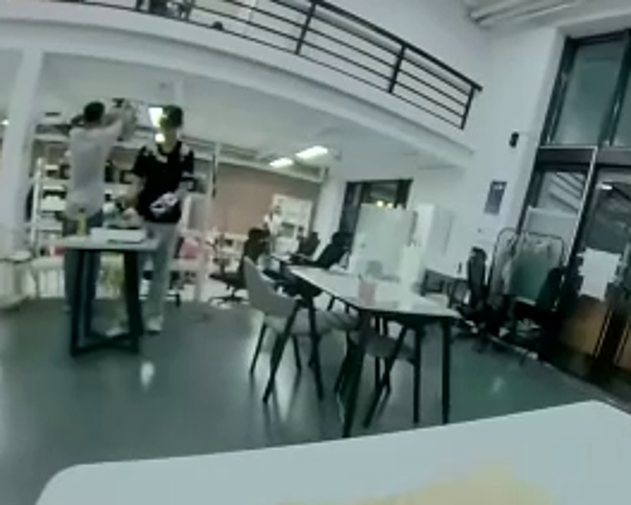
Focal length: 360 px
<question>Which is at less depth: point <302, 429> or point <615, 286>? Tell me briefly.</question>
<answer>Point <302, 429> is the nearer one.</answer>
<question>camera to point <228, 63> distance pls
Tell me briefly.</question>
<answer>Around 4.27m.</answer>
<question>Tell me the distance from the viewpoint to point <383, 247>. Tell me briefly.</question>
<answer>Around 6.35m.</answer>
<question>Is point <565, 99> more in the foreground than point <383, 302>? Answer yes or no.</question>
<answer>No</answer>
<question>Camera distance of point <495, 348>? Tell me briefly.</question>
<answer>Around 4.10m.</answer>
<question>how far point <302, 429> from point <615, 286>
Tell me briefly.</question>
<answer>Roughly 3.52m.</answer>
